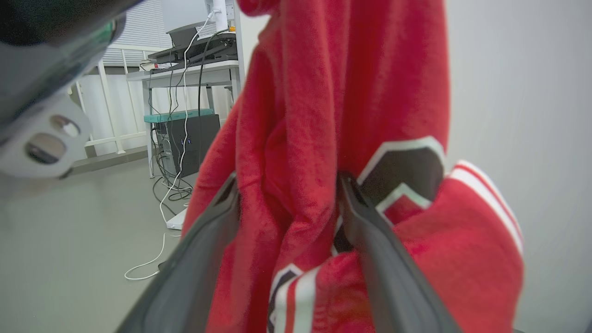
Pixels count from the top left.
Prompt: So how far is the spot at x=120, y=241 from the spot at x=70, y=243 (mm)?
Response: 260 mm

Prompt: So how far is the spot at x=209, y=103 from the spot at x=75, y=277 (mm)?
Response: 1591 mm

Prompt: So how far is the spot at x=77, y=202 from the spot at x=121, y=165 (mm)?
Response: 768 mm

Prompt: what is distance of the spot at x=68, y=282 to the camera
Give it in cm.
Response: 84.7 cm

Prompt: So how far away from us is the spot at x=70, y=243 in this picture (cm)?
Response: 107.9 cm

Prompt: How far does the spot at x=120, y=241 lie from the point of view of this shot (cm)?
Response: 109.2 cm

